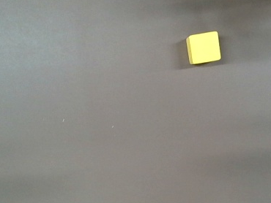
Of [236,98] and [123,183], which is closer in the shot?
[236,98]

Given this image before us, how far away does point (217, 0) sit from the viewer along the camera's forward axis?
529mm

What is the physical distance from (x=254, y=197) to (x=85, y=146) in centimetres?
36.7

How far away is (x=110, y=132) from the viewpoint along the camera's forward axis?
0.57 metres

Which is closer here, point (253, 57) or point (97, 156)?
point (253, 57)

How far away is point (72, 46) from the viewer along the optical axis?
1.827 feet

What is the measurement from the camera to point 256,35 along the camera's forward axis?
0.53 m

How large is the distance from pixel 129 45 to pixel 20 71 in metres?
0.22

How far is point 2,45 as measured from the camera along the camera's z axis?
566 millimetres

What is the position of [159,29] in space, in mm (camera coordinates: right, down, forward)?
(45, -136, 542)

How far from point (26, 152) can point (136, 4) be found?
1.203 feet

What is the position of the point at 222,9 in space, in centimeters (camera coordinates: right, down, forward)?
(16.3, -17.2, 53.0)

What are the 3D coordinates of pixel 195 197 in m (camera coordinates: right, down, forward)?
(0.125, 0.202, 0.573)

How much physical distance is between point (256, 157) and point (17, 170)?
49.2 centimetres

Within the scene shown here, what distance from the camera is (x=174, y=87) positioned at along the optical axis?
1.810 ft

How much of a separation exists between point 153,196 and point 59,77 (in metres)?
0.31

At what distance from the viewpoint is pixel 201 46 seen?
49.4cm

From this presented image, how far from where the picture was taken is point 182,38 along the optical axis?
541mm

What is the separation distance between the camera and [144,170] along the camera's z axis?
57.4 centimetres

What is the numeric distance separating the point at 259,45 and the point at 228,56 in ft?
0.21

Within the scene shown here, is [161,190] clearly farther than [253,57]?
Yes
